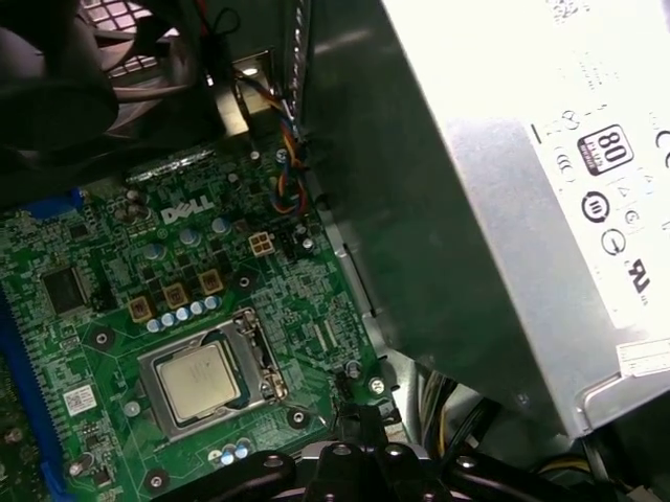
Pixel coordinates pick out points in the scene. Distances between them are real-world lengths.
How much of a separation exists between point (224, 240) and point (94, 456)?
12.3cm

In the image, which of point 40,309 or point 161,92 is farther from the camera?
point 40,309

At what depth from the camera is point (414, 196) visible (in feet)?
0.367

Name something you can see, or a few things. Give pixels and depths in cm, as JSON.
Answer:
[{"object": "big grey power supply", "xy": [503, 209], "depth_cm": 8.5}]

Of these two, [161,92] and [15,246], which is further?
[15,246]

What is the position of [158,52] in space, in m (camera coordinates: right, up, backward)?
(-0.064, 0.073, -0.147)

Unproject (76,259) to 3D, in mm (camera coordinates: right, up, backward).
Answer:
(-131, -2, -208)

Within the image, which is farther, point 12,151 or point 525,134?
point 12,151

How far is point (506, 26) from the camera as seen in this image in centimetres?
8.8

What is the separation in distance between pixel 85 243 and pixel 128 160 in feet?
0.223

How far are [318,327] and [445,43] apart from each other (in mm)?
160

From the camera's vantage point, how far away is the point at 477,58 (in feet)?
0.286

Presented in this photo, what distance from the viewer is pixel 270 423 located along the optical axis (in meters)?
0.212

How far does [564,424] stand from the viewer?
0.082 meters

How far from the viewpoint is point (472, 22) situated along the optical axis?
0.288ft

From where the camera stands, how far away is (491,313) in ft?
0.308

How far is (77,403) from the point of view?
201 millimetres

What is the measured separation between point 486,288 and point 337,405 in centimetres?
14.7
